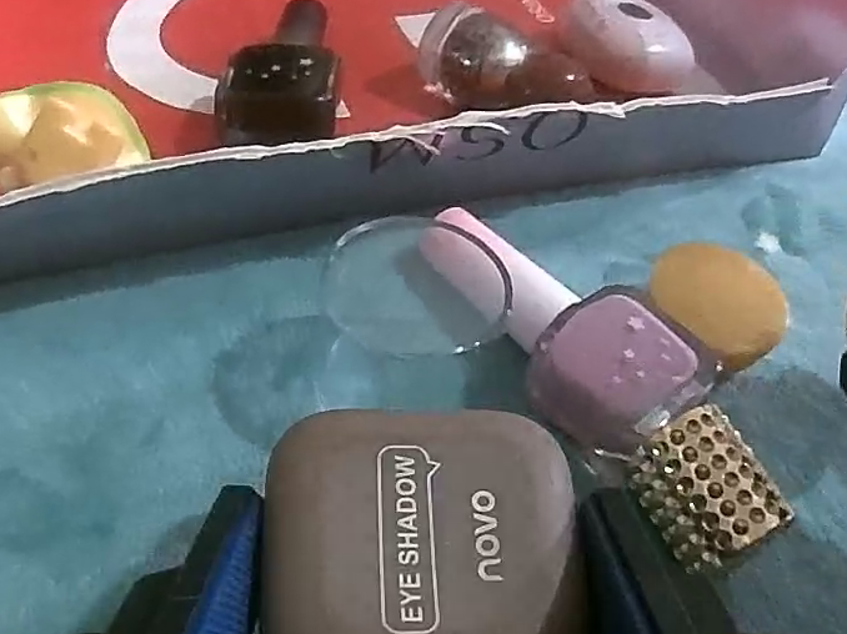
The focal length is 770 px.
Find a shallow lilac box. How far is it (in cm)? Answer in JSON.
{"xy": [301, 214], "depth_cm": 19.3}
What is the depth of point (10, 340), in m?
0.168
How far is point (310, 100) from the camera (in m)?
0.207
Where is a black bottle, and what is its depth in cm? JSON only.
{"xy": [282, 82], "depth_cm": 20.9}
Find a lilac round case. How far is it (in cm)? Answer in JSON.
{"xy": [632, 33], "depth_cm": 24.7}
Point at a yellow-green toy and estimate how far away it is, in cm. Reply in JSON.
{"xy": [58, 132], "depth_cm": 14.9}
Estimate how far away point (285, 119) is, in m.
0.208
